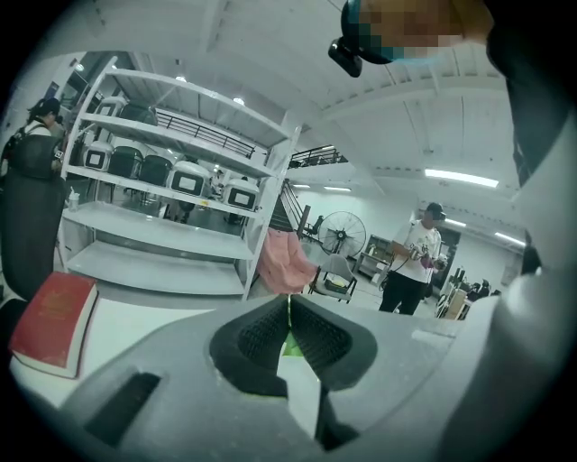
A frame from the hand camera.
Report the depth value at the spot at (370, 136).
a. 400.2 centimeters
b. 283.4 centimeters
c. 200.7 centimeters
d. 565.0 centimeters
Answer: c. 200.7 centimeters
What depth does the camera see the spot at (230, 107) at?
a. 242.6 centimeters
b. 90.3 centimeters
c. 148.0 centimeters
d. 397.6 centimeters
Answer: b. 90.3 centimeters
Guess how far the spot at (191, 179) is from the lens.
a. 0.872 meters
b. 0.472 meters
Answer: a. 0.872 meters
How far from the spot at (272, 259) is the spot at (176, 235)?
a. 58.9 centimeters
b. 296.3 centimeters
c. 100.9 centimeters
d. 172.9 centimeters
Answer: c. 100.9 centimeters
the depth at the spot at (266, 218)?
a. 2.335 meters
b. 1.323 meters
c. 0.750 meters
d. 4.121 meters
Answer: b. 1.323 meters
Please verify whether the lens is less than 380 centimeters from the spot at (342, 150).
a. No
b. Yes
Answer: b. Yes
